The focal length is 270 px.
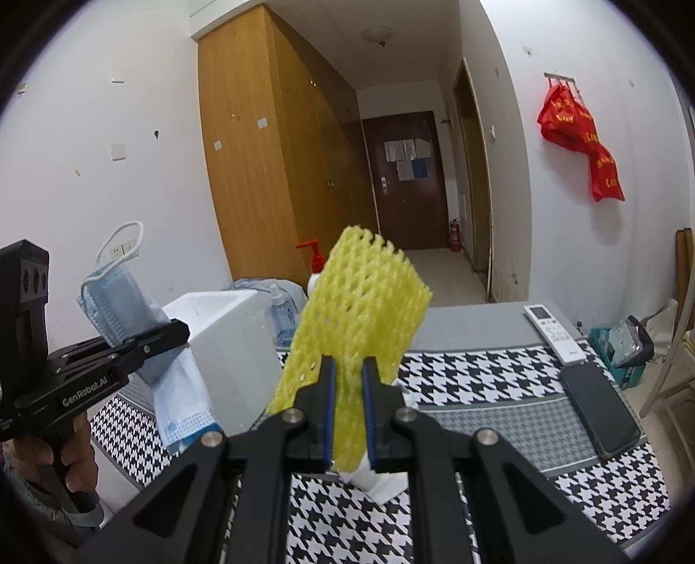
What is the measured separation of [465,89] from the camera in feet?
5.66

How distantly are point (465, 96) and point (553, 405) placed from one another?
109.77 inches

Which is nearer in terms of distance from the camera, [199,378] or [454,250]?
[199,378]

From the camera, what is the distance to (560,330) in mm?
348

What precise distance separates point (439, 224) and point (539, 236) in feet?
8.90

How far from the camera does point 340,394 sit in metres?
0.11

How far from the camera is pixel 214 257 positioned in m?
1.59

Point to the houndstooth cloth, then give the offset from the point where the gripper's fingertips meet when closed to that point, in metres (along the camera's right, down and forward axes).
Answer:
(499, 378), offset (0.217, 0.083, 0.197)

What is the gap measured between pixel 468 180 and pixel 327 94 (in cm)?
167.3

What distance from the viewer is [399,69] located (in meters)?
2.42

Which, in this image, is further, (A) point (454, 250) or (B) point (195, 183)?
(A) point (454, 250)

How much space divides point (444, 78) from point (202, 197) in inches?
120.87

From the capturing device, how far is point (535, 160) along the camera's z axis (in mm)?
899

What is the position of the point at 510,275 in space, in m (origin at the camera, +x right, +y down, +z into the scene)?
(1.035, -0.128, 1.472)

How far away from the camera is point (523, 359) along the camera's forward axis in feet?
1.14

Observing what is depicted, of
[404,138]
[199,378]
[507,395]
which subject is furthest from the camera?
[404,138]

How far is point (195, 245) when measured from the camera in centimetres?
142.4

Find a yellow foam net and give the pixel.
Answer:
(356, 304)

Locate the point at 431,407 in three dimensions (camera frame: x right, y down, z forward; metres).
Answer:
(0.108, 0.145, 0.312)
